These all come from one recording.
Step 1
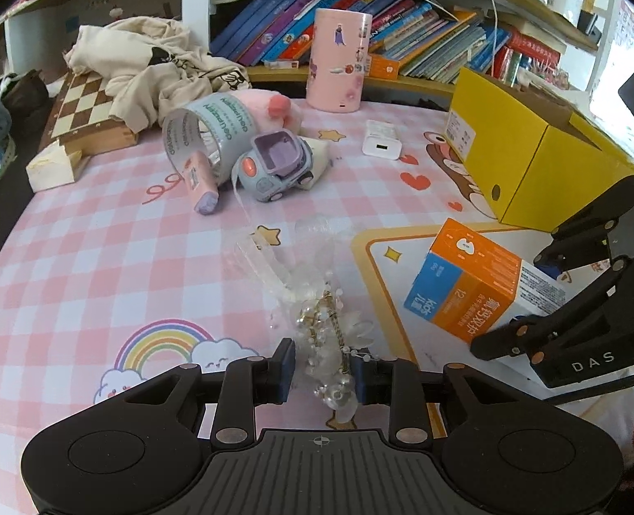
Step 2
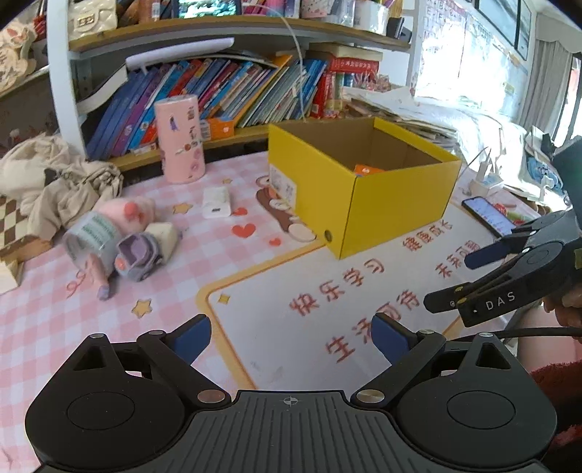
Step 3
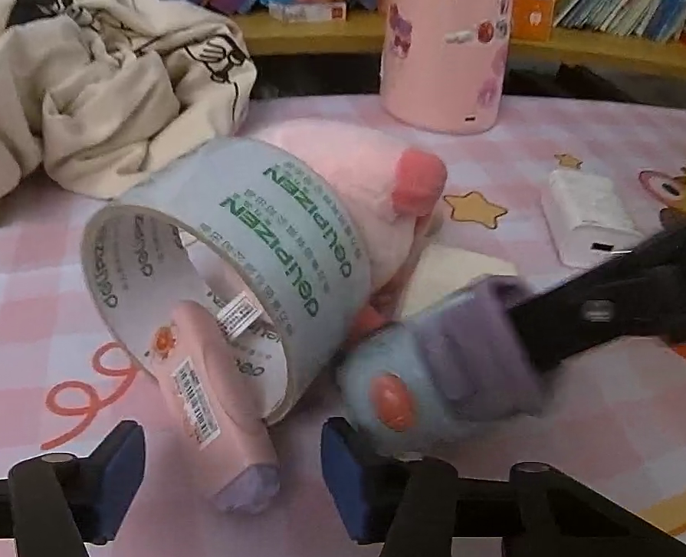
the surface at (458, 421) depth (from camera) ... 14.3 cm
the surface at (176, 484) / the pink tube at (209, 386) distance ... 3.5 cm
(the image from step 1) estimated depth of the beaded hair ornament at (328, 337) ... 13.3 cm
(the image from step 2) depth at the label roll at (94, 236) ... 25.4 cm
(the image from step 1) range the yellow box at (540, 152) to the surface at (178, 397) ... 31.4 cm
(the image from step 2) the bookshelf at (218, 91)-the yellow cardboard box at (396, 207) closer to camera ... the yellow cardboard box
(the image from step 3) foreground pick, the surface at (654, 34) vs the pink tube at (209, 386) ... the pink tube at (209, 386)
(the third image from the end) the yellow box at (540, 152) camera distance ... 21.7 cm
